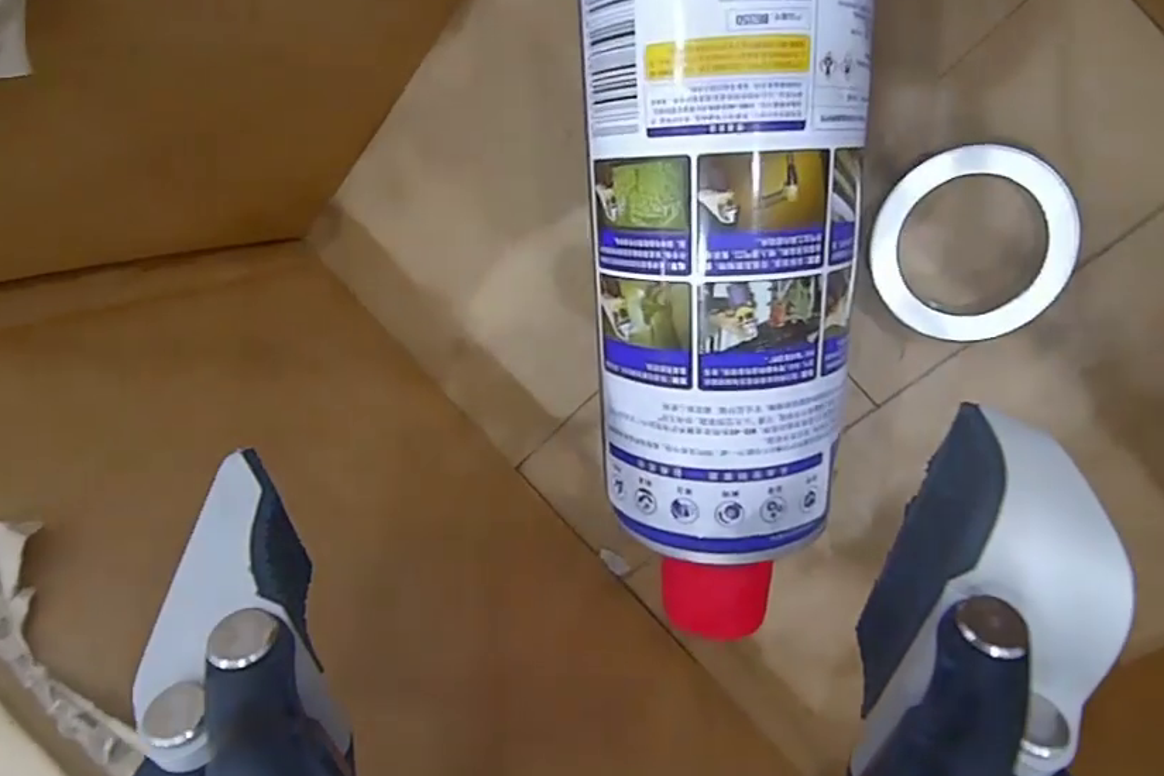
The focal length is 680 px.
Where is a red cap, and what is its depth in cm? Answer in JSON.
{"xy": [718, 601], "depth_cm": 19.7}
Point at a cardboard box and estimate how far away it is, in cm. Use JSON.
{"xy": [91, 275], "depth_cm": 17.4}
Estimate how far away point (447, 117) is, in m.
0.22
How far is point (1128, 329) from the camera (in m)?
0.18
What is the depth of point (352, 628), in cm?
17.0
